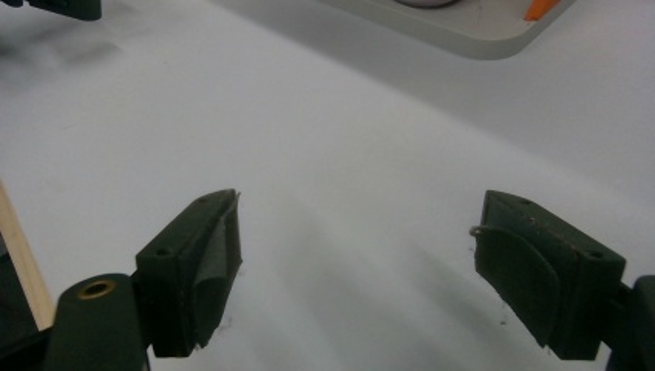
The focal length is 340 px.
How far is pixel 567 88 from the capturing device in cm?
17.0

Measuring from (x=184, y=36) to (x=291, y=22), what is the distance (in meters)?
0.081

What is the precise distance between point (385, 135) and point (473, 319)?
0.298 feet

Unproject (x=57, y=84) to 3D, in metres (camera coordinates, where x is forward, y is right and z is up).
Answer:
(0.232, -0.187, 0.070)

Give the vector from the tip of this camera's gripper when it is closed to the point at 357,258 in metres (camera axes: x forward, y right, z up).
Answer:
(0.020, 0.003, -0.022)

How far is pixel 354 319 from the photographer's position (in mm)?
119

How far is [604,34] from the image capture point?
19.0cm

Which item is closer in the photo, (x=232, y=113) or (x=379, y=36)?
(x=232, y=113)

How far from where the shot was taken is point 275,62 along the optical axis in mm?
215

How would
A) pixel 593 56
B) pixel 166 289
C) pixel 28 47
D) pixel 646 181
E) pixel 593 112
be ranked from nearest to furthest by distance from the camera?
pixel 166 289 < pixel 646 181 < pixel 593 112 < pixel 593 56 < pixel 28 47

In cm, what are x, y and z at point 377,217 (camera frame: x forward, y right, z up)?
(14.2, 2.1, -1.3)

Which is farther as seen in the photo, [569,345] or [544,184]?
[544,184]

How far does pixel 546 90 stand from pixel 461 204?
0.086 m

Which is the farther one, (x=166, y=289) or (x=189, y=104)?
(x=189, y=104)

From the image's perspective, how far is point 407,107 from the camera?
17.7cm

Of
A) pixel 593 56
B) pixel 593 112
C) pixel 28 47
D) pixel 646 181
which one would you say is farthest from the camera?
pixel 28 47

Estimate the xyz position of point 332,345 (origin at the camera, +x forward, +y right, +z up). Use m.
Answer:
(0.116, 0.002, -0.055)

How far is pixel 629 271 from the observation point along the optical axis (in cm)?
11.8

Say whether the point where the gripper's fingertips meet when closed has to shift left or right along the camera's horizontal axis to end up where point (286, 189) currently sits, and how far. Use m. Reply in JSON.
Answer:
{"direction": "left", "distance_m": 0.028}

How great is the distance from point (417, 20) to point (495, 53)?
1.99 inches

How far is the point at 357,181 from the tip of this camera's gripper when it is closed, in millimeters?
42

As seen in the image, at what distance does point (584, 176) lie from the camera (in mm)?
141

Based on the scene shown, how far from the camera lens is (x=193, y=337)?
0.068 meters

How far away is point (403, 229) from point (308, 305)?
0.159 ft

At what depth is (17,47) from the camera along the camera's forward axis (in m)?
0.271

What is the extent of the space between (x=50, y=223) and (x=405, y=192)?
169mm

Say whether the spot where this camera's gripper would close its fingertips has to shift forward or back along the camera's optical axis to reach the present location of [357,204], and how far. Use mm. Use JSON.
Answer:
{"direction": "forward", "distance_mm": 34}
